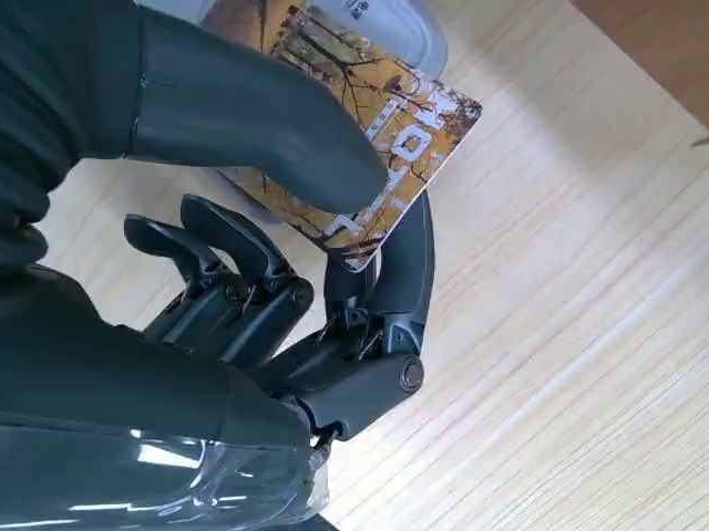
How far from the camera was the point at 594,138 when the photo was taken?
172mm

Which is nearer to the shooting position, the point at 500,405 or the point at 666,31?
the point at 666,31

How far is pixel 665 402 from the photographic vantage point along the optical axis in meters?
0.198

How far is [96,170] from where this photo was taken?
7.12 inches

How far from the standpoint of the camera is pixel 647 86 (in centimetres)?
16.7

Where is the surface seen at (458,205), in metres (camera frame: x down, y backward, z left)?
(-0.023, -0.179, -0.039)

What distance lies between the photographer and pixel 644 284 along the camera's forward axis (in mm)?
185

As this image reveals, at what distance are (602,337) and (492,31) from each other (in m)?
0.126

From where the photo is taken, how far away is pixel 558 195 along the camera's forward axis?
0.580ft

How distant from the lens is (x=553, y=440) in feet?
0.666

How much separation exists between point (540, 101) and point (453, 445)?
14.3 centimetres

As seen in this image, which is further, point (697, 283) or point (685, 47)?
point (697, 283)

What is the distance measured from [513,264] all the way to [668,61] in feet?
0.279

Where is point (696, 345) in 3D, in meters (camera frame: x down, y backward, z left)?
(0.034, -0.191, -0.143)

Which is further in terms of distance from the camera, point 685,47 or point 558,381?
point 558,381

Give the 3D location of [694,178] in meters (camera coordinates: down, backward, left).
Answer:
(-0.033, -0.174, -0.129)

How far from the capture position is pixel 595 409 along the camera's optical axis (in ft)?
0.653

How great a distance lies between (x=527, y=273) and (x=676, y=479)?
4.87 inches

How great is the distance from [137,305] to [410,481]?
137 mm

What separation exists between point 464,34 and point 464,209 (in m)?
0.061

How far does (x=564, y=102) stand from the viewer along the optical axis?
169mm
